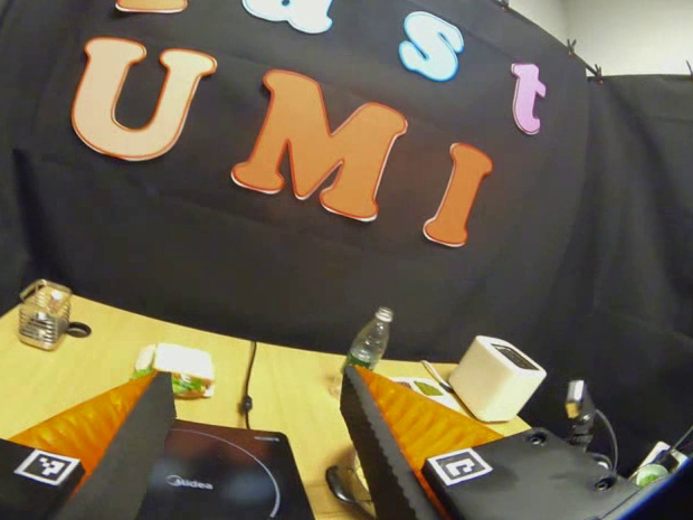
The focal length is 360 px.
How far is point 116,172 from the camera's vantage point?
661 millimetres

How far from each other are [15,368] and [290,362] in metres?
0.57

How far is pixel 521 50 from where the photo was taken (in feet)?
3.04

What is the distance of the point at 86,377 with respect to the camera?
436 millimetres

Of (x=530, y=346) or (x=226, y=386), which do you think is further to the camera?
(x=530, y=346)

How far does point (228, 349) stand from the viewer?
0.74m

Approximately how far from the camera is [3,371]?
0.33 m

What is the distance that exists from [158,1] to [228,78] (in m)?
0.32

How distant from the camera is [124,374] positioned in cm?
49.7

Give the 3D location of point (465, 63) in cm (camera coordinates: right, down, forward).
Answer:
(39.2, -61.8, 86.3)

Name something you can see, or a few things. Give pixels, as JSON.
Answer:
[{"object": "cooktop", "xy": [220, 507]}]

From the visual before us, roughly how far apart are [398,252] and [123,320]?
0.69 meters

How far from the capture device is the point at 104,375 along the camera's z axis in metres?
0.47

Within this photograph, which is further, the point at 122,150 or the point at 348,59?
the point at 348,59

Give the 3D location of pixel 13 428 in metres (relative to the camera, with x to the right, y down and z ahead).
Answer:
(-0.386, 0.273, 0.255)

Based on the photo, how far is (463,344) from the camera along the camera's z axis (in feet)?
3.70

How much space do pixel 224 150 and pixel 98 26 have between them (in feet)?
1.66

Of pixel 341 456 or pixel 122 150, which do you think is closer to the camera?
pixel 341 456
